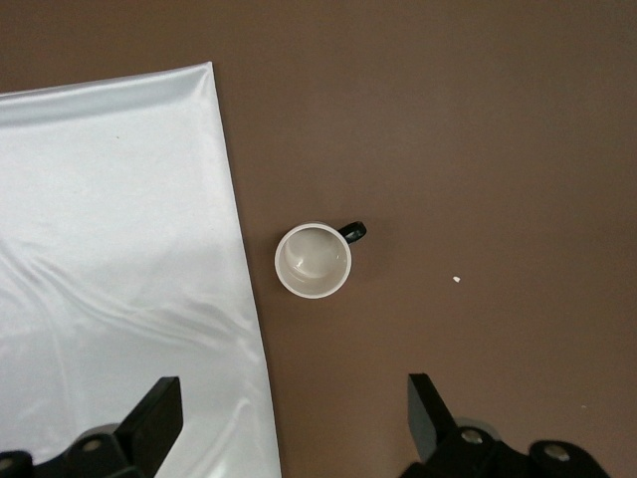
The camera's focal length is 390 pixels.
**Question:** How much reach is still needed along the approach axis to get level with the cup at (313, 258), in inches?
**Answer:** 15.8 inches

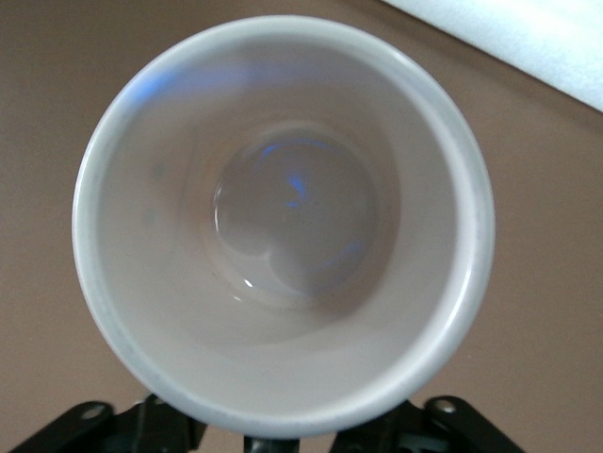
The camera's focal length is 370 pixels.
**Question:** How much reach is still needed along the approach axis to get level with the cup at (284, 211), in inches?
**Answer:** 0.4 inches

